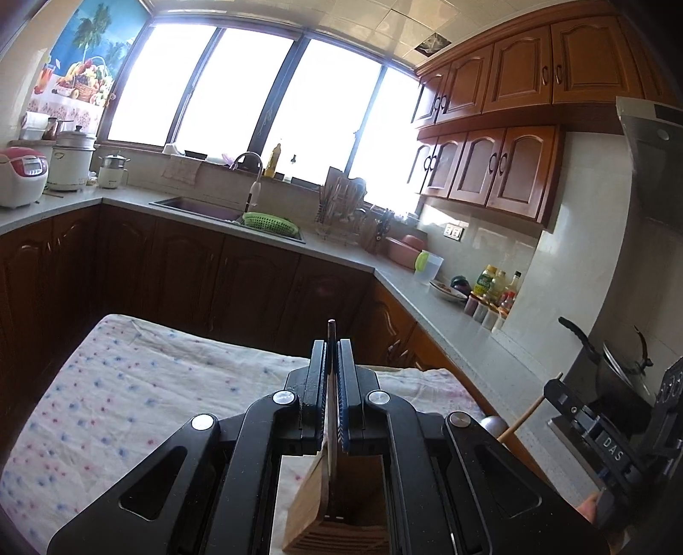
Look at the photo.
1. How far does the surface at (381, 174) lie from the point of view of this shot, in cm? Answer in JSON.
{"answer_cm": 183.3}
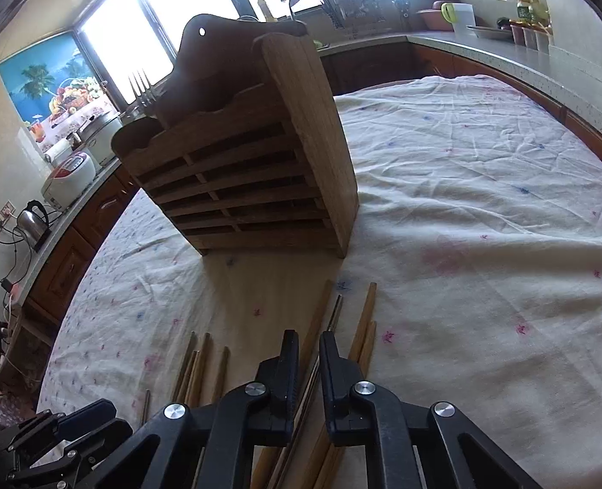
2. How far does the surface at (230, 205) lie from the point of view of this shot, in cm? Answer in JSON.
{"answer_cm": 16.6}
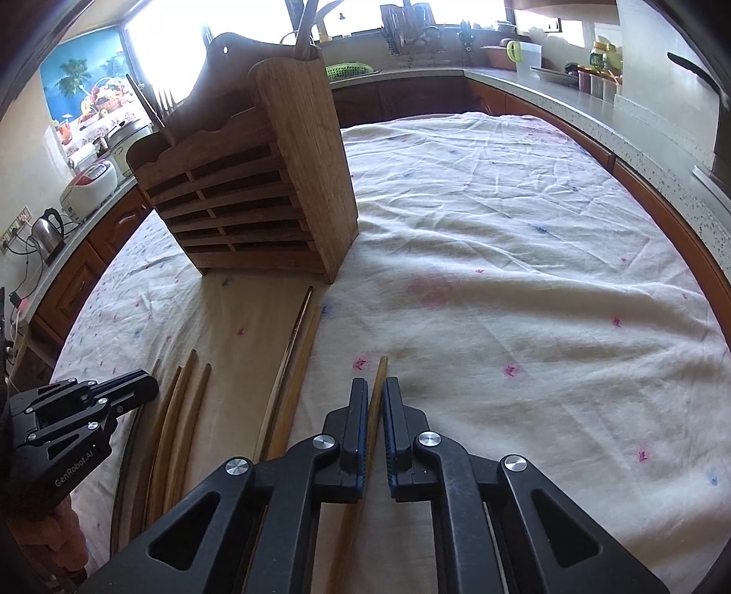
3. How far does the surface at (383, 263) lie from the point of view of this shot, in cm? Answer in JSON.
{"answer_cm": 18.1}
